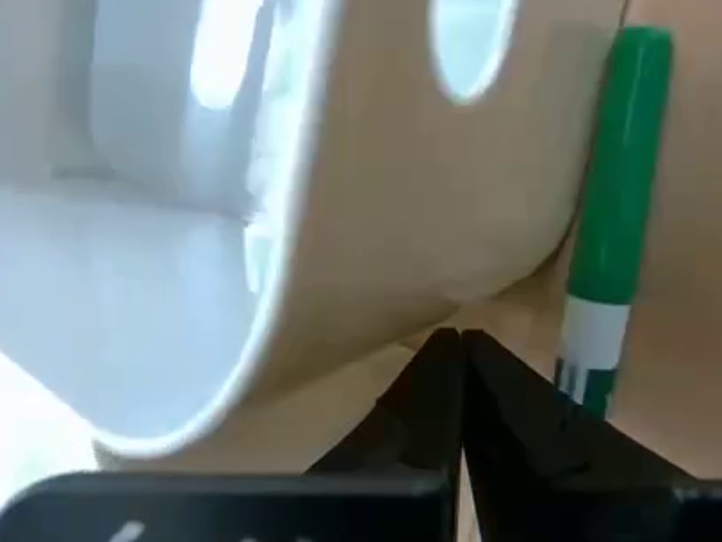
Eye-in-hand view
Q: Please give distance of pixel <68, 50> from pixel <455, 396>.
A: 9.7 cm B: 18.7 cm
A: B
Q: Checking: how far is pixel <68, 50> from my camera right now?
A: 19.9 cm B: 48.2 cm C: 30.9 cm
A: A
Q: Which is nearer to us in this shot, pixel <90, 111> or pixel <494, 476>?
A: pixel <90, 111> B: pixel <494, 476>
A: B
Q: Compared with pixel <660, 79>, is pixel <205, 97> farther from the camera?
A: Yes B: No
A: A
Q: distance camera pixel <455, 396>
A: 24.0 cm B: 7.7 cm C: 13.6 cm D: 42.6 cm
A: B
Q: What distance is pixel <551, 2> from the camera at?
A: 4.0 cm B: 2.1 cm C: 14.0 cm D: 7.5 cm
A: D
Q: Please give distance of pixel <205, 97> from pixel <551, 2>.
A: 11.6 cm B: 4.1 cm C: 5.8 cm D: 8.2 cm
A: A
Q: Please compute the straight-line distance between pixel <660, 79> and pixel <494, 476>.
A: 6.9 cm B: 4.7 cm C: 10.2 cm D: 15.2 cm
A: A
